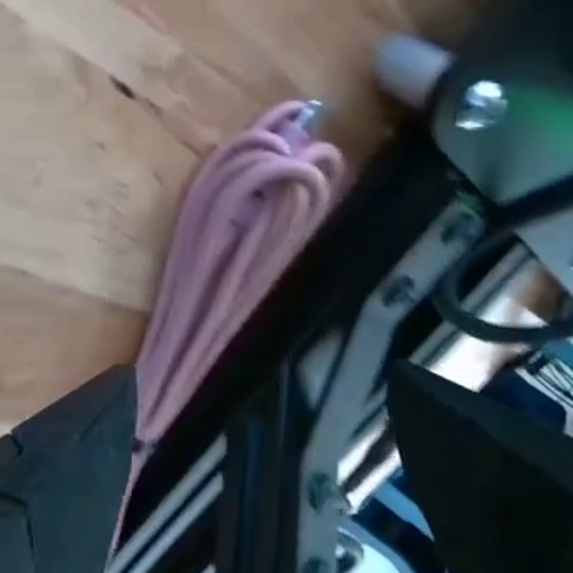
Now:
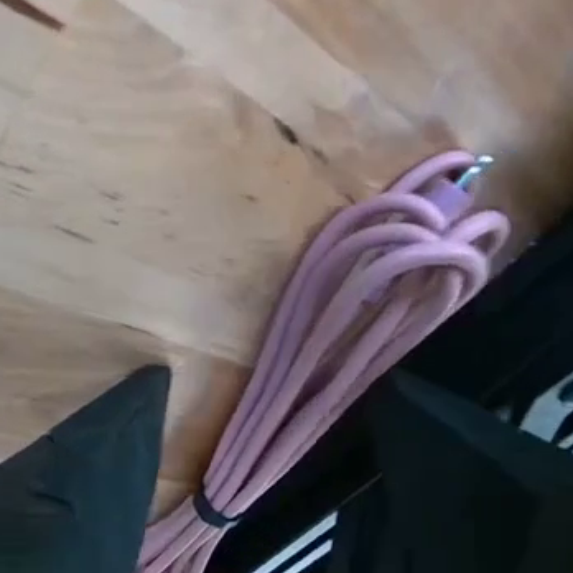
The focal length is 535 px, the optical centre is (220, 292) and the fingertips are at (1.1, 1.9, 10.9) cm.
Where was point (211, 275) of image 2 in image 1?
[81, 218]
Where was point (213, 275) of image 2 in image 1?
[82, 218]
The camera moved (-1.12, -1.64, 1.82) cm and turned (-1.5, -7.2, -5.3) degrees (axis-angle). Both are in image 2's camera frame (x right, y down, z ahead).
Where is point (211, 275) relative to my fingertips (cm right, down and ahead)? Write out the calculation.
In image 1: (81, 218)
Lens distortion: small
Corrected for the turn = (81, 218) rotated by (1.5, 7.2, 5.3) degrees = (158, 196)
Shift in y = 196 - 275 = -79 px
Pixels from centre = 196 - 292 = -96 px
Depth = (focal length * move down - pixels from centre * move ahead) / shift = (535 * (-1.64) - (-96) * 1.82) / (-79) = (-877.4 - (-174.72)) / (-79) = -702.68 / (-79) = 8.9 cm
Right of the camera = (x - centre x) * depth / focal length = (211 - 220) * 8.9 / 535 = -0.1 cm
Down from the camera = (y - centre y) * depth / focal length = (275 - 292) * 8.9 / 535 = -0.3 cm
Offset = (right, down, depth) - fingertips = (-0.1, -0.3, 8.9) - (1.1, 1.9, 10.9) = (-1.2, -2.2, -2.0) cm
Between the fingers? no
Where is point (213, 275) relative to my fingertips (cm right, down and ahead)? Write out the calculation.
In image 1: (82, 218)
Lens distortion: small
Corrected for the turn = (82, 218) rotated by (1.5, 7.2, 5.3) degrees = (159, 196)
Shift in y = 196 - 275 = -79 px
Pixels from centre = 196 - 292 = -96 px
Depth = (focal length * move down - pixels from centre * move ahead) / shift = (535 * (-1.64) - (-96) * 1.82) / (-79) = (-877.4 - (-174.72)) / (-79) = -702.68 / (-79) = 8.9 cm
Right of the camera = (x - centre x) * depth / focal length = (213 - 220) * 8.9 / 535 = -0.1 cm
Down from the camera = (y - centre y) * depth / focal length = (275 - 292) * 8.9 / 535 = -0.3 cm
Offset = (right, down, depth) - fingertips = (-0.1, -0.3, 8.9) - (1.1, 1.9, 10.9) = (-1.2, -2.2, -2.0) cm
Between the fingers? no
